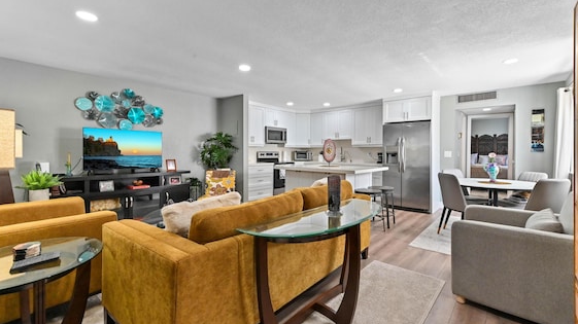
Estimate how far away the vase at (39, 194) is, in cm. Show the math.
Edge pixels: (28, 196), (50, 194)
Physical size across the line of sight ≈ 24.3 cm
Apparent size = sqrt((50 - 28)^2 + (196 - 194)^2) = 22 px
Focal length ≈ 260 px
Depth = focal length * physical size / apparent size = 260 * 24.3 / 22 = 287.2 cm
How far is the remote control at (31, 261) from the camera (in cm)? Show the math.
Edge pixels: (10, 269), (59, 254)
Physical size across the line of sight ≈ 26.4 cm
Apparent size = sqrt((59 - 10)^2 + (269 - 254)^2) = 51 px
Depth = focal length * physical size / apparent size = 260 * 26.4 / 51 = 134.6 cm
